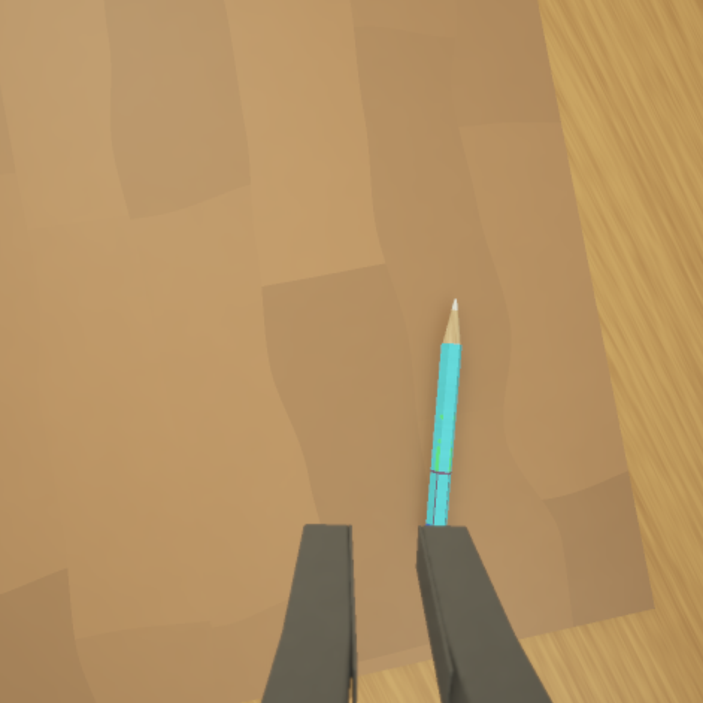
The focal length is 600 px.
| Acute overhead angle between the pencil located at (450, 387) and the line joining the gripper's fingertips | 85° |
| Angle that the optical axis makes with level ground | 82° |
